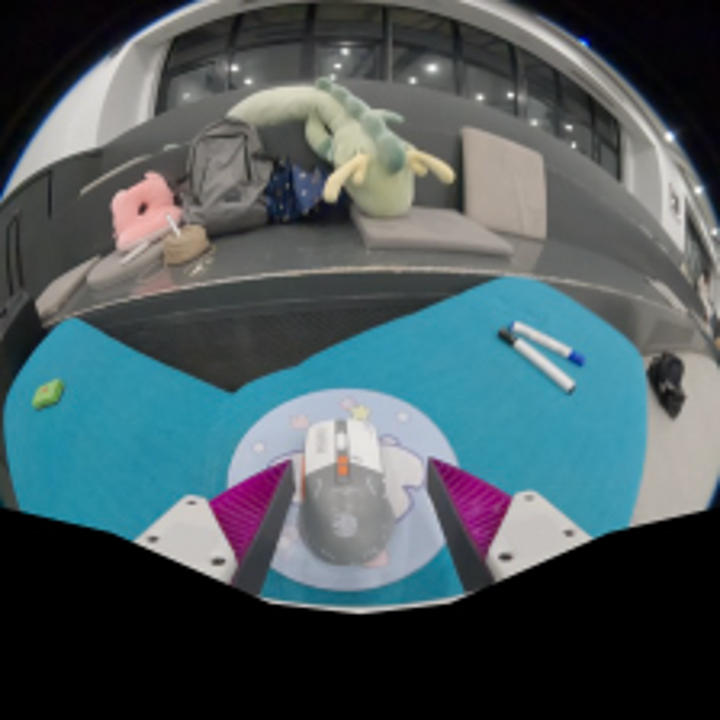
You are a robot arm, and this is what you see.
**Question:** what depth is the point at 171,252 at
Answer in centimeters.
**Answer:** Depth: 60.8 centimeters.

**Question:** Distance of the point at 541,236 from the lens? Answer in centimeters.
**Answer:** Close to 103.9 centimeters.

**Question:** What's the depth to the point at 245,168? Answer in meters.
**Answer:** Somewhere near 0.702 meters.

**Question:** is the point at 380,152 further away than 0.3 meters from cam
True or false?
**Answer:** True

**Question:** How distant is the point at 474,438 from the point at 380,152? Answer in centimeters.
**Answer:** Roughly 72.8 centimeters.

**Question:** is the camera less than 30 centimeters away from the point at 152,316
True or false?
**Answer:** False

